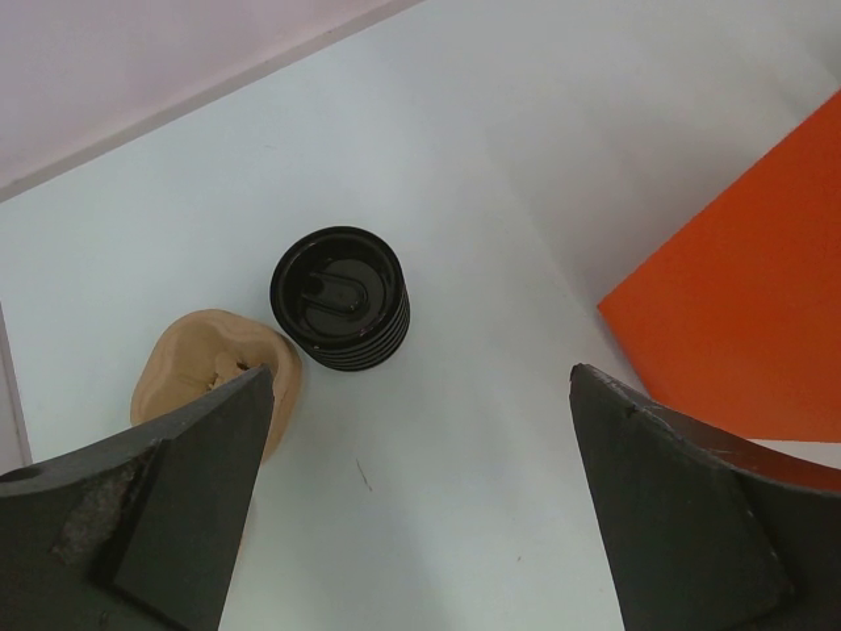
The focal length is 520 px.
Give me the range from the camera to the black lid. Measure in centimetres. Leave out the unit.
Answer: 35.7
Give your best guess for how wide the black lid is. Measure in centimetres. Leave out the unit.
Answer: 10.3
